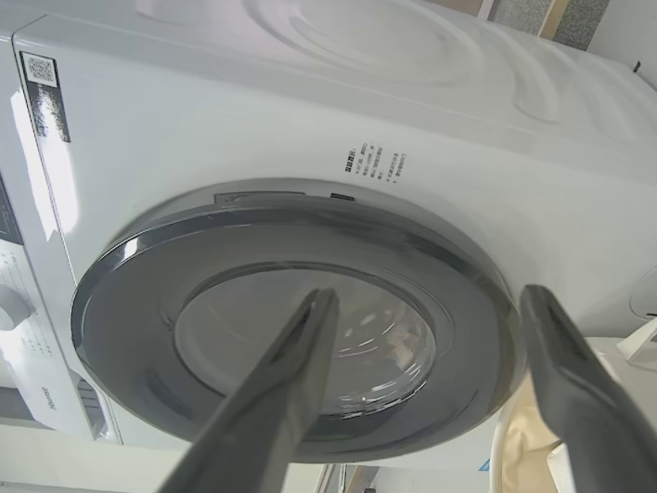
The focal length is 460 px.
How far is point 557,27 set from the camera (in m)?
0.794

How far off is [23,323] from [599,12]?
101.2 centimetres

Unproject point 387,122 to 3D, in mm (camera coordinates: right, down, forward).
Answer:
(45, -98, 355)

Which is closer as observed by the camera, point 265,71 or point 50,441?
point 265,71

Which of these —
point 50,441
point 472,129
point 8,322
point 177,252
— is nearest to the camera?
point 472,129

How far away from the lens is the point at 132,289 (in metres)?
0.459

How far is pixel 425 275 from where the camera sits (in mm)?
412

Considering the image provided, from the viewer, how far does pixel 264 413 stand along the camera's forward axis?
8.0cm

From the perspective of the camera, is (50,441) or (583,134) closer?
(583,134)

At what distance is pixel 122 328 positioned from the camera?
50.1 cm

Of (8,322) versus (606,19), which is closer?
(8,322)

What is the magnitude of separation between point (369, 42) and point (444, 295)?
0.885 ft

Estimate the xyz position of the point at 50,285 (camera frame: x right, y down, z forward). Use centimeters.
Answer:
(-27.3, 3.8, 52.2)

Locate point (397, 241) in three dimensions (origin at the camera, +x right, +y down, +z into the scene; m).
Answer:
(0.056, -0.004, 0.376)

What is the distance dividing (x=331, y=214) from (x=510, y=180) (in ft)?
0.509

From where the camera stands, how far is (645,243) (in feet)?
1.315

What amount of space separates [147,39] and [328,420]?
0.511 metres

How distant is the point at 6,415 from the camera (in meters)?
2.058

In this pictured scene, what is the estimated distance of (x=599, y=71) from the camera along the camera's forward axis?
1.955ft

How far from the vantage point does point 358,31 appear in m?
0.484

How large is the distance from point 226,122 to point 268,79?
0.046 m

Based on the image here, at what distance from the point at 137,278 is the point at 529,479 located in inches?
20.67

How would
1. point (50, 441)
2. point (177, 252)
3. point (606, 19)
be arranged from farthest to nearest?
point (50, 441) > point (606, 19) > point (177, 252)
